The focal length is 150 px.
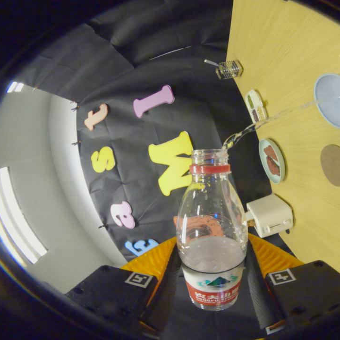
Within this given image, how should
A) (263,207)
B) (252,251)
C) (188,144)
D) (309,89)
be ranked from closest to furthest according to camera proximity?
1. (252,251)
2. (309,89)
3. (263,207)
4. (188,144)

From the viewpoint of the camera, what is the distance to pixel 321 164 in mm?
204

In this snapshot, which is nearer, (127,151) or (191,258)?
(191,258)

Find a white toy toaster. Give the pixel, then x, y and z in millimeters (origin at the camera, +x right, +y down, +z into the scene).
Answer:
(271, 216), at (354, 193, 445)

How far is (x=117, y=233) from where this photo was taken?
121.1 cm

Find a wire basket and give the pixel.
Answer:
[228,69]

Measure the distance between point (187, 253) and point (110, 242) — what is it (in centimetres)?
155.7

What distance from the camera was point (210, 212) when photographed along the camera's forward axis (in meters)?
0.10

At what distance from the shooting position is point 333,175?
0.16 metres

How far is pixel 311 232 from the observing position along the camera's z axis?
0.888 feet

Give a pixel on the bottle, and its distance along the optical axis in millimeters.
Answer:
[212,227], 95 millimeters

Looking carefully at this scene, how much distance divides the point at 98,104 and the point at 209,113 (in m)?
0.97

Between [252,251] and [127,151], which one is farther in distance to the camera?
[127,151]

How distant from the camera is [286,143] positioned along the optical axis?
1.175 ft

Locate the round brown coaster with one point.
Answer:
(336, 165)

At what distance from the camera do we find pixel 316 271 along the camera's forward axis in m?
0.04

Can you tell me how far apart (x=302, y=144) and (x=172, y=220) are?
0.89 m

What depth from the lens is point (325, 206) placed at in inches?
7.88

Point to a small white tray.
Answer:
(255, 105)

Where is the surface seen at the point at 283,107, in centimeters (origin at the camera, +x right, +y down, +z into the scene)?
(28.6, -20.1, 29.9)

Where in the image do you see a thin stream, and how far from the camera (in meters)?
(272, 118), 0.404 meters

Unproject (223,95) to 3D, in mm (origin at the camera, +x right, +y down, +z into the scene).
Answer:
(271, -493, 751)

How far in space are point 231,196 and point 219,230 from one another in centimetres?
2.8
